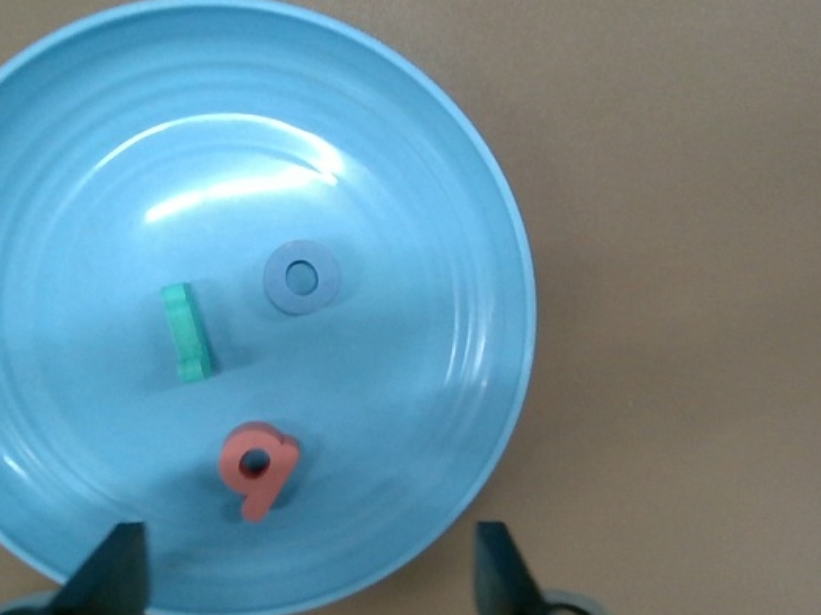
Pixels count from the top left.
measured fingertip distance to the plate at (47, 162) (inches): 5.5
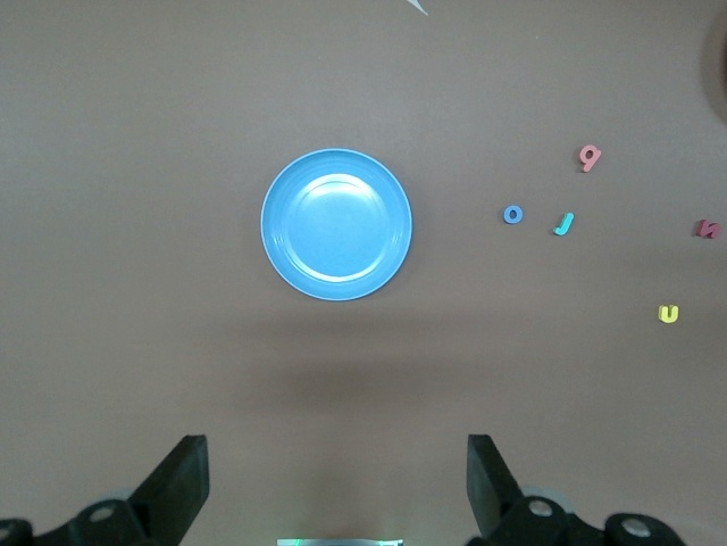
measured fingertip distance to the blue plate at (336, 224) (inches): 17.6
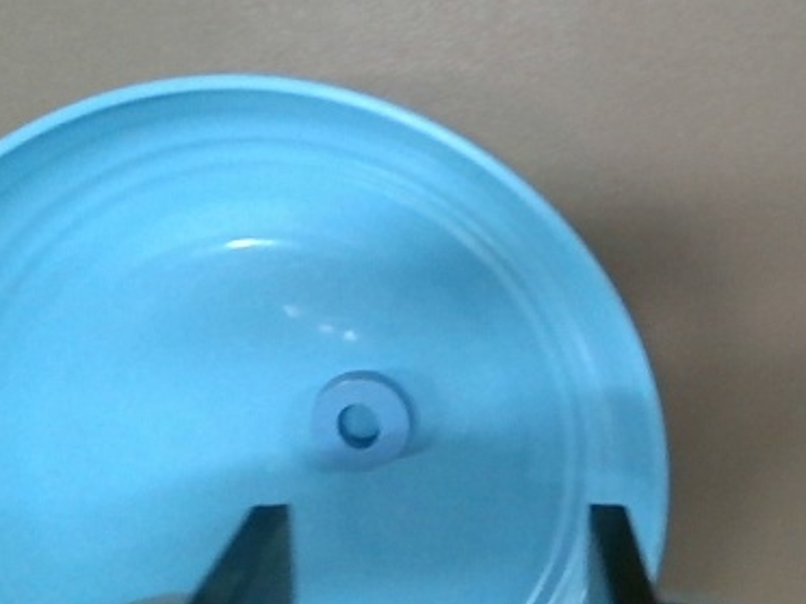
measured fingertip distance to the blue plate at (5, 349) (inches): 4.7
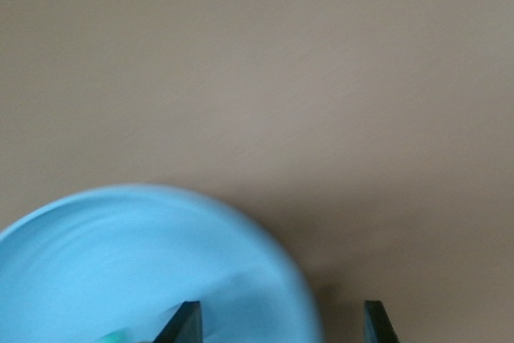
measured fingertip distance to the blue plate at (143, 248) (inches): 3.8
